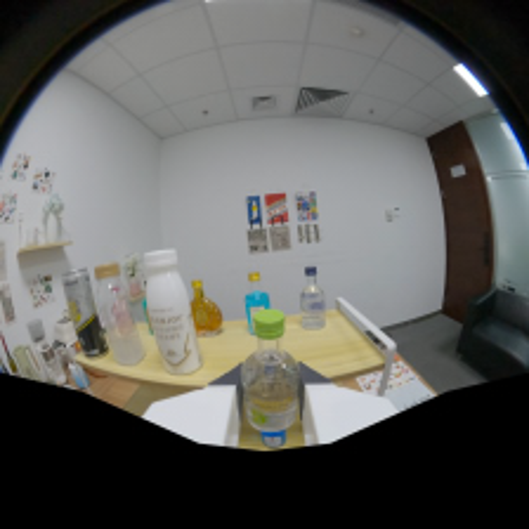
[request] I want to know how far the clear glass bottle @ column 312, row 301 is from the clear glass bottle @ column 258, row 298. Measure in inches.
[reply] Estimated: 3.2 inches.
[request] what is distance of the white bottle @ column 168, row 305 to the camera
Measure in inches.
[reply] Roughly 7.8 inches from the viewpoint.
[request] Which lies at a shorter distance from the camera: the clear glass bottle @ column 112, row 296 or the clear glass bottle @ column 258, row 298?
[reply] The clear glass bottle @ column 112, row 296 sits closer.
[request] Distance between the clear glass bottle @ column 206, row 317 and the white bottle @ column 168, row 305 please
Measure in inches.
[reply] They're about 4.8 inches apart.
